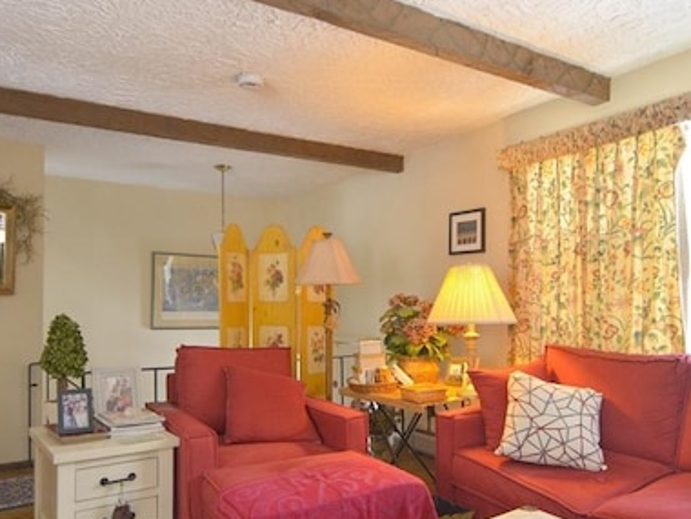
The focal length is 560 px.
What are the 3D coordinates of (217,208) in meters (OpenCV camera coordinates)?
(-1.36, -0.53, 5.99)

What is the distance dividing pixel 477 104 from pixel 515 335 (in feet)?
4.66

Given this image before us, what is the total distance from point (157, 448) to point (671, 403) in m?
2.15

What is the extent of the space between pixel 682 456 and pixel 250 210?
4898 millimetres

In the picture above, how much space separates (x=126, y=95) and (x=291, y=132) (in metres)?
1.12

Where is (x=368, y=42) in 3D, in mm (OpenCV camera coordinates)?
(105, -985, 2639)

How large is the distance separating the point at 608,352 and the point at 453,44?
5.25ft

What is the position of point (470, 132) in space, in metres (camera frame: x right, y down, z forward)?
(0.86, -0.87, 3.90)

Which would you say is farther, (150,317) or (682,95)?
(150,317)

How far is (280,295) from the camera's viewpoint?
431 centimetres

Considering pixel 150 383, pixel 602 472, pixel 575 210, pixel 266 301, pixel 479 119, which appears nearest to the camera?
pixel 602 472

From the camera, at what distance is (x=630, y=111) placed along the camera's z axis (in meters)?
2.88

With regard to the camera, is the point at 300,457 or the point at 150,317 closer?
the point at 300,457

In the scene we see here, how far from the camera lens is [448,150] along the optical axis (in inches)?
161

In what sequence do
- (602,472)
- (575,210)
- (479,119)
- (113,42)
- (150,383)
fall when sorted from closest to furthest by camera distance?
1. (602,472)
2. (113,42)
3. (575,210)
4. (479,119)
5. (150,383)

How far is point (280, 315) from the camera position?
14.1 ft

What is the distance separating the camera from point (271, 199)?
248 inches

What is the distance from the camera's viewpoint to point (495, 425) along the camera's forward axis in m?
2.51

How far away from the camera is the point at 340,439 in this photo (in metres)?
2.65

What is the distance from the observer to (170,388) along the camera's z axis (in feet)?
10.0

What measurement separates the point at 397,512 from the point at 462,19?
2.00 meters

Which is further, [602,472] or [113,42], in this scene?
[113,42]

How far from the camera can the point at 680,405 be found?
2.28 metres
